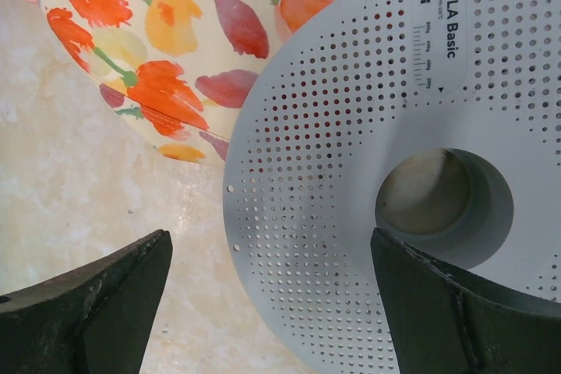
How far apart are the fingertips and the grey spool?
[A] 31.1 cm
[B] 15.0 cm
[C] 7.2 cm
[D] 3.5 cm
C
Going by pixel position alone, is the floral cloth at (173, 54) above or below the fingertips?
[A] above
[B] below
A
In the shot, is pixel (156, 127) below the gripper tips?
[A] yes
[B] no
B
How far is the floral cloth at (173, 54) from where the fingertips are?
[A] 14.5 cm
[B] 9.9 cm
B
